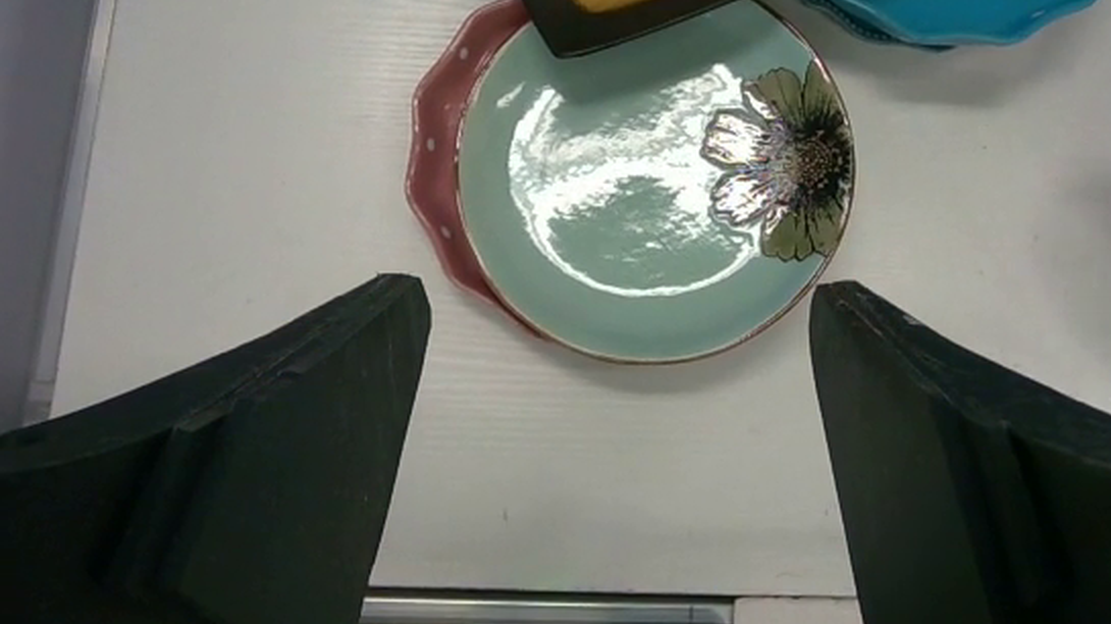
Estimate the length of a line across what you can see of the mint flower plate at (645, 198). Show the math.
Physical size ≈ 21.8 cm
Edges: (408, 179), (853, 182)
Size in pixels = √((853 - 408)² + (182 - 179)²) = 445 px
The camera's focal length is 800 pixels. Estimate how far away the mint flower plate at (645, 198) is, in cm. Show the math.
Distance from the camera = focal length × physical size / size in pixels = 800 × 21.8 / 445 = 39.2 cm
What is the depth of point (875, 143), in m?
0.442
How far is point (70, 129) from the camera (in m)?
0.411
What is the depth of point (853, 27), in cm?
43.0
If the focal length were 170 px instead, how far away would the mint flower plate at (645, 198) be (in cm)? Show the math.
Distance from the camera = focal length × physical size / size in pixels = 170 × 21.8 / 445 = 8.3 cm
